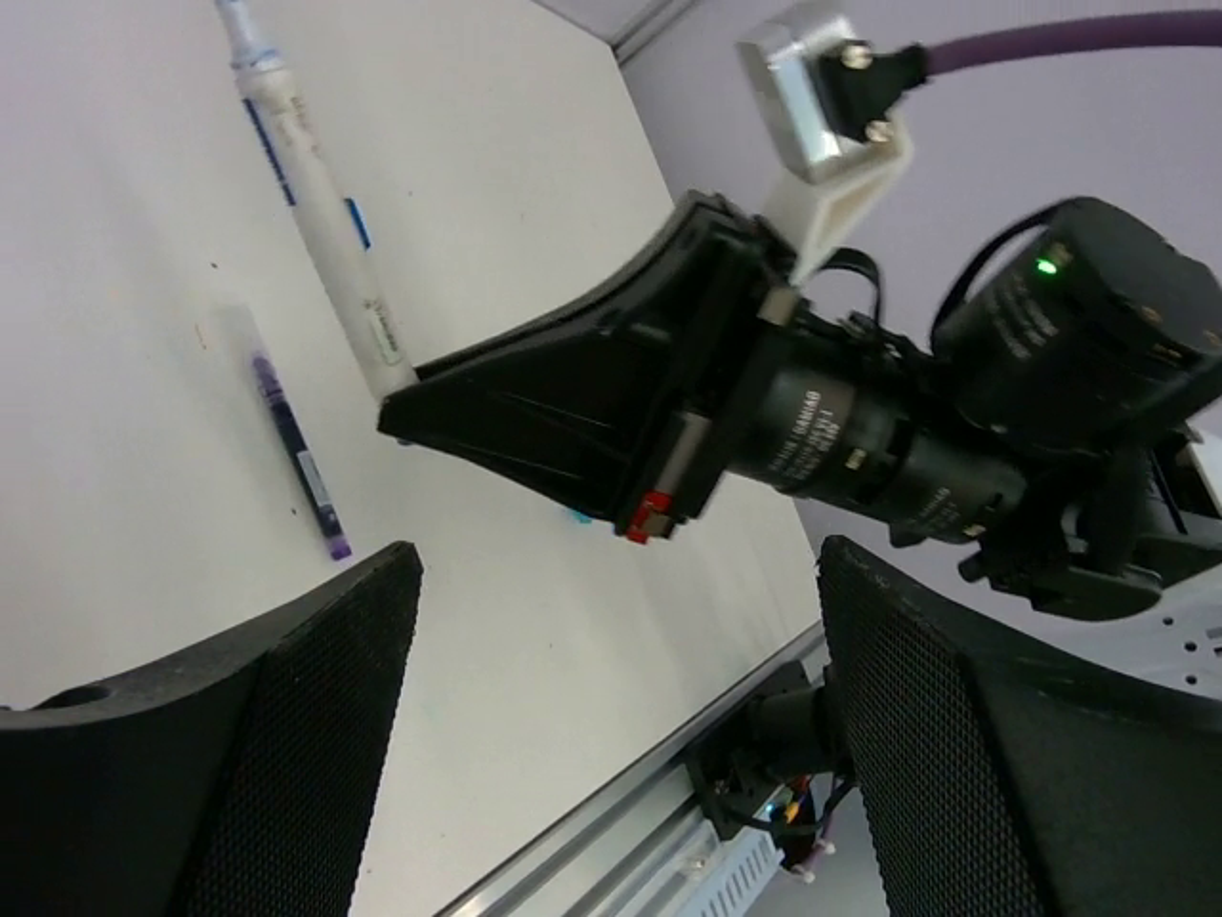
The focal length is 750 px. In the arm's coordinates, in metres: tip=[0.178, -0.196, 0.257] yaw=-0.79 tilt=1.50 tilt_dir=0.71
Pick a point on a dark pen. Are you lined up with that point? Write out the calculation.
Dark pen: at (298, 461)
Where the gripper would land if lowered straight down: (141, 748)
Error right in the picture ~ 0.025 m
Error up in the picture ~ 0.143 m
Picture right, in the arm's axes = (cos(yaw), sin(yaw)) = (cos(-0.79), sin(-0.79)) = (0.704, -0.710)
Picture up, in the arm's axes = (-sin(yaw), cos(yaw)) = (0.710, 0.704)
Move = error right * picture right + error up * picture up = 0.025 * (0.704, -0.710) + 0.143 * (0.710, 0.704) = (0.119, 0.083) m
Target = tip + move = (0.178, -0.196) + (0.119, 0.083) = (0.297, -0.113) m
Length of the move = sqrt(0.119**2 + 0.083**2) = 0.145 m
Lined up (within 0.02 m)? 0.145 >= 0.02, so no
